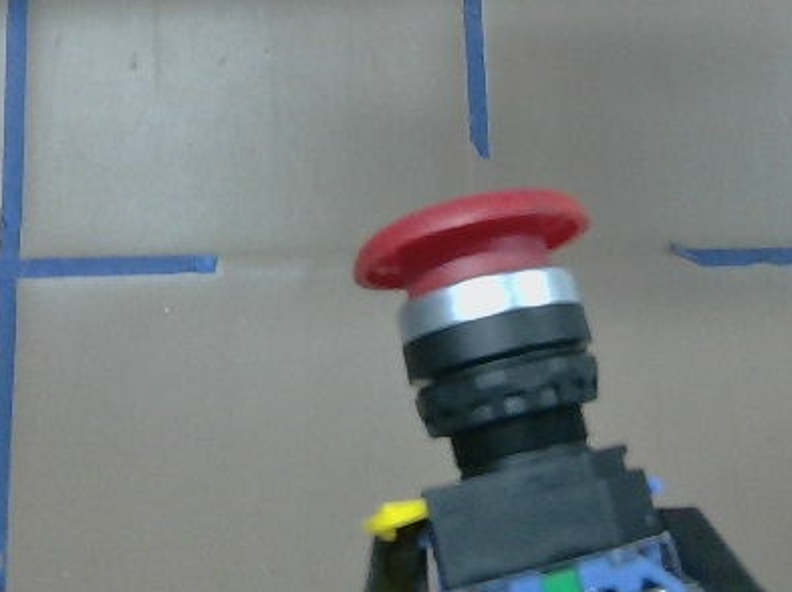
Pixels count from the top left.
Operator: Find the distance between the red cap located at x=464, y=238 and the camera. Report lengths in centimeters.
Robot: 15.6 cm
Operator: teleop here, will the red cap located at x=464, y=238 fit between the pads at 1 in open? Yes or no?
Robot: Yes
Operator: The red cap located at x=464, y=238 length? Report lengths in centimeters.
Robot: 4.2 cm
